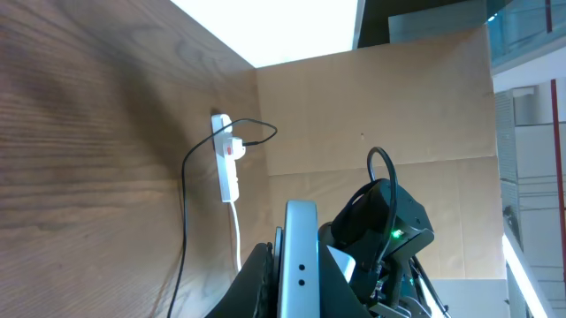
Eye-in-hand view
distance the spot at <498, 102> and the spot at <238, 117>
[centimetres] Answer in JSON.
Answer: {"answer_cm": 344.3}
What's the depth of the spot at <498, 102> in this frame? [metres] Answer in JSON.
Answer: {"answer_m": 3.162}
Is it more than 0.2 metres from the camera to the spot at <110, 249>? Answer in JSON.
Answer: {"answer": true}
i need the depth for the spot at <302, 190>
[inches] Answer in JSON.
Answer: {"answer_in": 43.1}
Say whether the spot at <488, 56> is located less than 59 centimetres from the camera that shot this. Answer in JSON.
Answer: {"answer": false}
